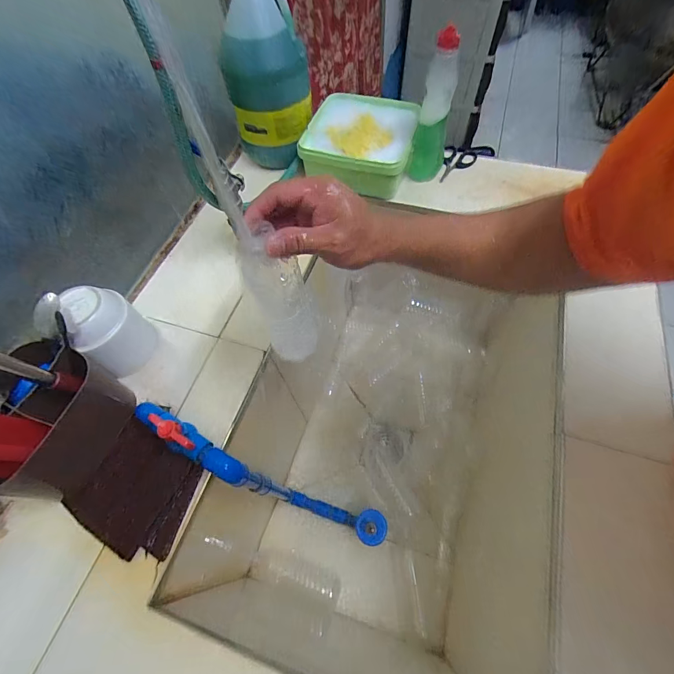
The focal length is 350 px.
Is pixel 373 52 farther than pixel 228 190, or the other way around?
pixel 373 52

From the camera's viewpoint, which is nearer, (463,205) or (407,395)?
(463,205)

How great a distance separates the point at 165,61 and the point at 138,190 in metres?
0.233

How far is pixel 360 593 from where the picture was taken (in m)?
0.653

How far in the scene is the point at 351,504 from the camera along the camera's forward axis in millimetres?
757

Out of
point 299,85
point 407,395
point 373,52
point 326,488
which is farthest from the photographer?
point 373,52

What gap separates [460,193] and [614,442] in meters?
0.481

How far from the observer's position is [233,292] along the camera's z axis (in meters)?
0.560

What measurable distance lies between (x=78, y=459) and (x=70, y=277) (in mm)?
239

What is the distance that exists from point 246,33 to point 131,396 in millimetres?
682

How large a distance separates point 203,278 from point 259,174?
0.908ft

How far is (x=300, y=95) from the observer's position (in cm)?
65.3

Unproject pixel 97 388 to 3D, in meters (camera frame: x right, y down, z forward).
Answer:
(-0.290, 0.062, 0.428)

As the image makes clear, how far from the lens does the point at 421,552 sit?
2.273ft

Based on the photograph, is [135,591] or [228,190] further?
[228,190]

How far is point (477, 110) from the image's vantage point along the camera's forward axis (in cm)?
213.4

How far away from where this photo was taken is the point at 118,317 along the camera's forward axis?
0.454 meters

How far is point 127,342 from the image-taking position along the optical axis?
0.473 m

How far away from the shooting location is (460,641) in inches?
20.66

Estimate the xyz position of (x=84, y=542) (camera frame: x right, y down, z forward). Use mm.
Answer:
(-284, 231, 396)

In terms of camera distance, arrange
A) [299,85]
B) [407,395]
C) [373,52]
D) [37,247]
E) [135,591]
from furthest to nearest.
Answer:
[373,52] → [407,395] → [299,85] → [37,247] → [135,591]

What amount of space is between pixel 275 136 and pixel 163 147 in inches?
7.85

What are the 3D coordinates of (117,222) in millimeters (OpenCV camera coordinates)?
(-335, -175, 538)
